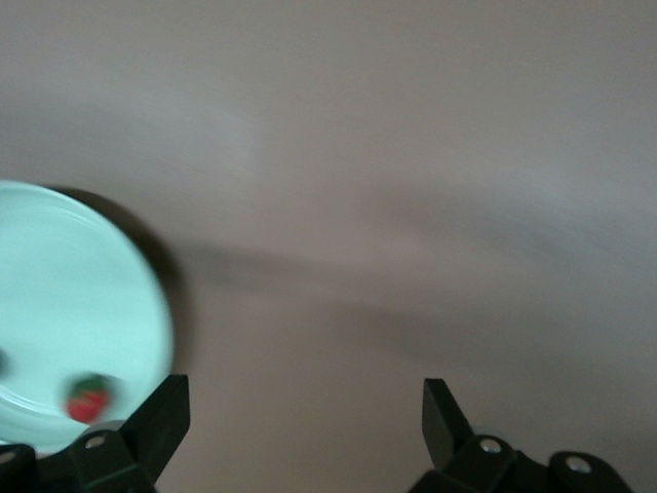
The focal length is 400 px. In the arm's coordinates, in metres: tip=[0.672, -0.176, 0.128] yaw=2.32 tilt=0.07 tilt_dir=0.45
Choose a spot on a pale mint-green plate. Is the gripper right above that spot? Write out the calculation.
Pale mint-green plate: pixel (83, 303)
Going straight down, the gripper lands at: (321, 307)
Gap right in the image ≈ -0.176 m
Gap up in the image ≈ 0.006 m
Image right, in the arm's axes = (cos(yaw), sin(yaw)) = (cos(2.32), sin(2.32)) = (-0.681, 0.732)
Image up, in the arm's axes = (-sin(yaw), cos(yaw)) = (-0.732, -0.681)
Move = gap right * image right + gap up * image up = -0.176 * (-0.681, 0.732) + 0.006 * (-0.732, -0.681) = (0.115, -0.133) m
Target = tip + move = (0.672, -0.176) + (0.115, -0.133) = (0.787, -0.309) m
Length of the move = sqrt(0.115^2 + (-0.133)^2) = 0.176 m
Lined up (within 0.02 m)? 0.176 >= 0.02, so no
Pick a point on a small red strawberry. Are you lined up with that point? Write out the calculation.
Small red strawberry: pixel (87, 400)
Going straight down, the gripper lands at: (321, 307)
Gap right in the image ≈ -0.172 m
Gap up in the image ≈ -0.063 m
Image right, in the arm's axes = (cos(yaw), sin(yaw)) = (cos(2.32), sin(2.32)) = (-0.681, 0.732)
Image up, in the arm's axes = (-sin(yaw), cos(yaw)) = (-0.732, -0.681)
Move = gap right * image right + gap up * image up = -0.172 * (-0.681, 0.732) + (-0.063) * (-0.732, -0.681) = (0.163, -0.083) m
Target = tip + move = (0.672, -0.176) + (0.163, -0.083) = (0.835, -0.259) m
Length of the move = sqrt(0.163^2 + (-0.083)^2) = 0.183 m
Lined up (within 0.02 m)? 0.183 >= 0.02, so no
